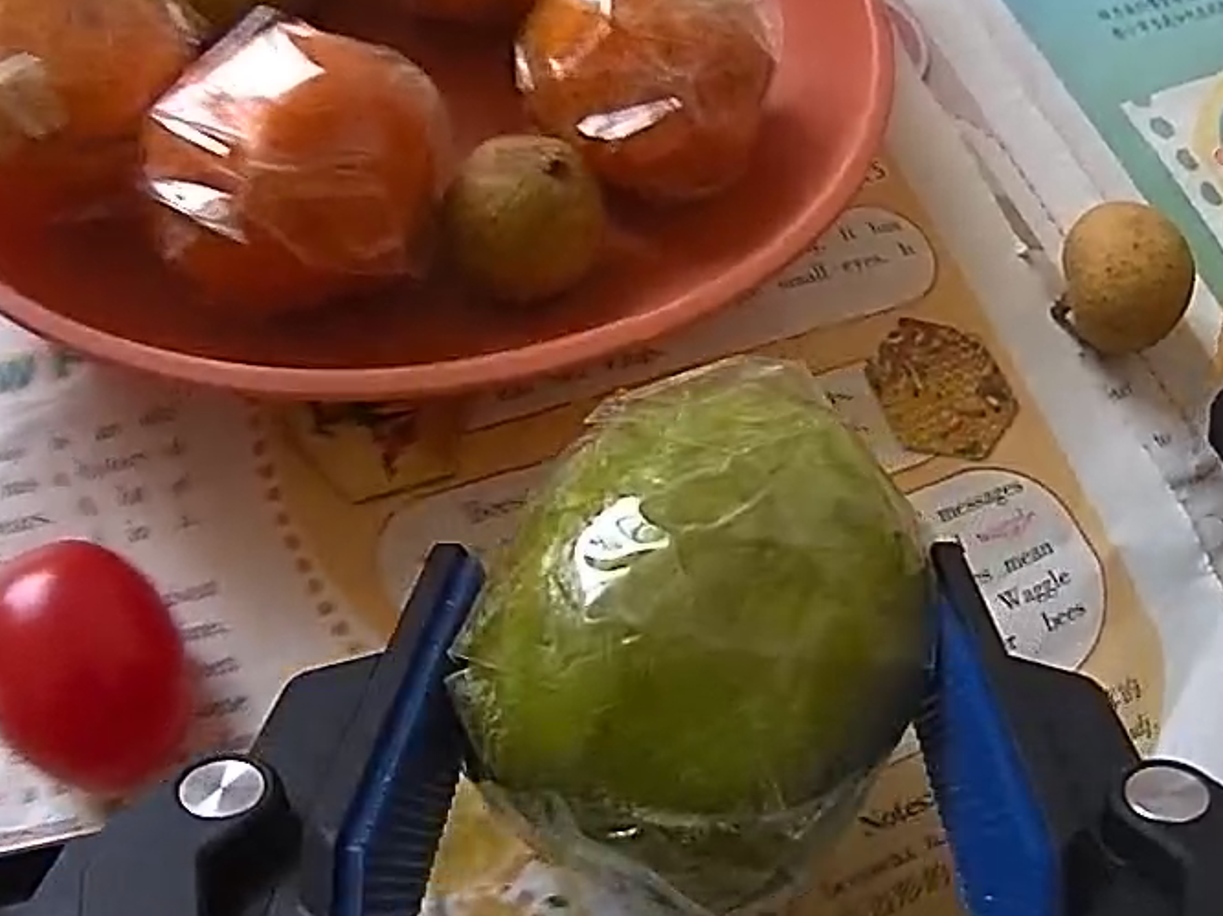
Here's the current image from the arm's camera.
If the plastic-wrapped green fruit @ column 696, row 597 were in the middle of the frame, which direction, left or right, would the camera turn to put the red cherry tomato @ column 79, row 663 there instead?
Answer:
Left.
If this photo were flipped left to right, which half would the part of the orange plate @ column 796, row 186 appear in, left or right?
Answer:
Left.
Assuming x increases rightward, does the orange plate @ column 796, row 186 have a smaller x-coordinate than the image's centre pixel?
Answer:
No.
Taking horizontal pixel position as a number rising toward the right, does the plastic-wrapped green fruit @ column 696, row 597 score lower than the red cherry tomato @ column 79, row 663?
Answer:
No.
